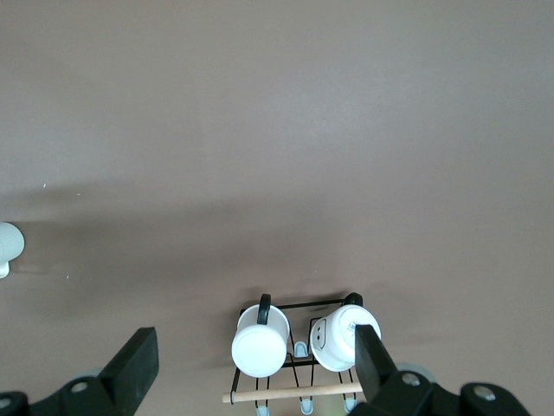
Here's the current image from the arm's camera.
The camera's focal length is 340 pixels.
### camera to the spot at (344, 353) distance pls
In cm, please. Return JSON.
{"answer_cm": 50.6}

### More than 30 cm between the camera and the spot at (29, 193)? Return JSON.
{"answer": true}

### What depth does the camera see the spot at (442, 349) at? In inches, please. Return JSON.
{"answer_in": 26.3}

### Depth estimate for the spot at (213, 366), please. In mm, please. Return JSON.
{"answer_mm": 688}

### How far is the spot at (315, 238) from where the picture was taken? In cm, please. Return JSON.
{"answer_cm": 63.8}

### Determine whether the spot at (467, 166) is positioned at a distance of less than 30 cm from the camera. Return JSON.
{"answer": false}

